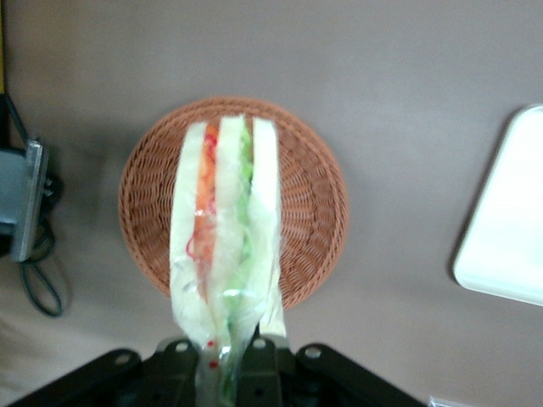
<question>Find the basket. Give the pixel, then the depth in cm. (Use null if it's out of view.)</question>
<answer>(314, 199), 45 centimeters</answer>
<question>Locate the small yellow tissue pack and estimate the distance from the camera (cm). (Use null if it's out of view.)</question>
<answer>null</answer>
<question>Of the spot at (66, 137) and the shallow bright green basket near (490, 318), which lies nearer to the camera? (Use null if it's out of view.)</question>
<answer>null</answer>
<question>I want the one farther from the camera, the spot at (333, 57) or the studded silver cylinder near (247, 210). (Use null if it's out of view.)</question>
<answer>null</answer>
